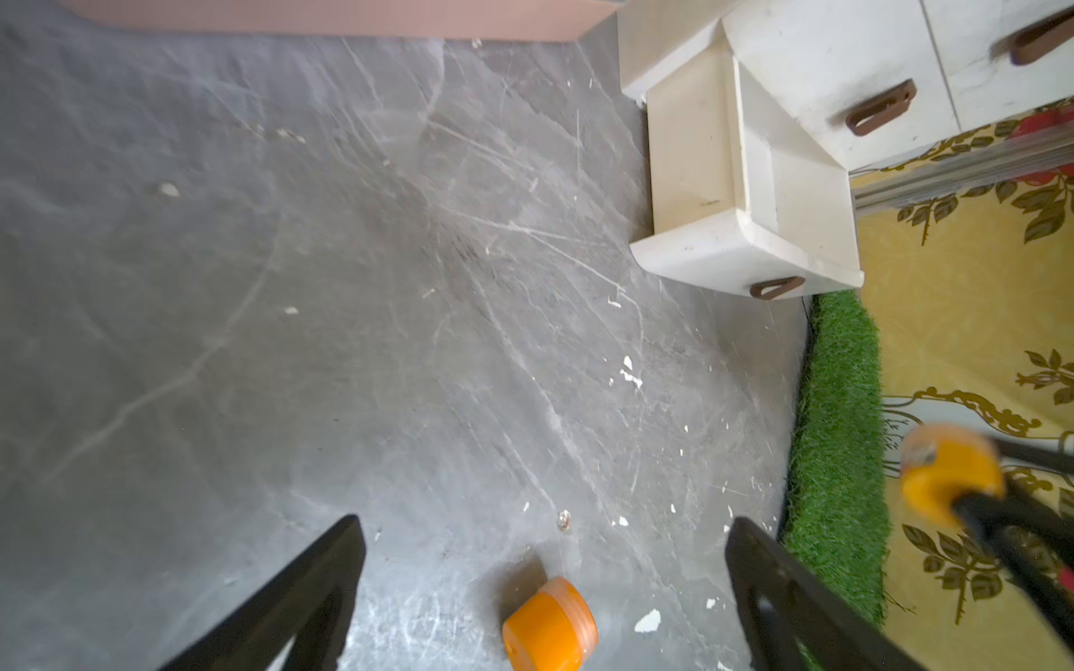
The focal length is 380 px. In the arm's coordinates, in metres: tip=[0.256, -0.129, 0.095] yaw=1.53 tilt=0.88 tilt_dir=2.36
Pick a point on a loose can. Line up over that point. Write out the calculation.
Loose can: pixel (549, 625)
Spot straight below the gripper: (411, 472)
Error right in the picture ≈ 0.056 m
Error up in the picture ≈ -0.066 m
Picture right, in the arm's axes = (cos(yaw), sin(yaw)) = (cos(1.53), sin(1.53)) = (0.041, 0.999)
Picture up, in the arm's axes = (-sin(yaw), cos(yaw)) = (-0.999, 0.041)
Move = error right × picture right + error up × picture up = 0.056 × (0.041, 0.999) + (-0.066) × (-0.999, 0.041) = (0.068, 0.053) m
Goal = tip + move = (0.256, -0.129) + (0.068, 0.053) = (0.324, -0.076) m
Length of the move = √(0.068² + 0.053²) = 0.086 m
Already lined up (within 0.02 m)? 0.086 ≥ 0.02, so no
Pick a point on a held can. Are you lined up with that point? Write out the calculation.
Held can: pixel (949, 473)
Spot straight below the gripper: (411, 472)
Error right in the picture ≈ 0.206 m
Error up in the picture ≈ -0.005 m
Picture right, in the arm's axes = (cos(yaw), sin(yaw)) = (cos(1.53), sin(1.53)) = (0.041, 0.999)
Picture up, in the arm's axes = (-sin(yaw), cos(yaw)) = (-0.999, 0.041)
Move = error right × picture right + error up × picture up = 0.206 × (0.041, 0.999) + (-0.005) × (-0.999, 0.041) = (0.013, 0.206) m
Goal = tip + move = (0.256, -0.129) + (0.013, 0.206) = (0.269, 0.077) m
Length of the move = √(0.013² + 0.206²) = 0.206 m
Lined up (within 0.02 m)? 0.206 ≥ 0.02, so no
